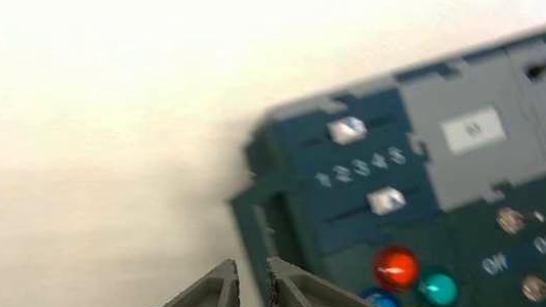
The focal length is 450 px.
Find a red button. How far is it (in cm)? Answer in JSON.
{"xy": [397, 268], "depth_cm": 30.8}
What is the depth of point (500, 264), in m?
0.330
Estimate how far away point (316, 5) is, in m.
0.424
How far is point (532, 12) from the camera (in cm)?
45.7
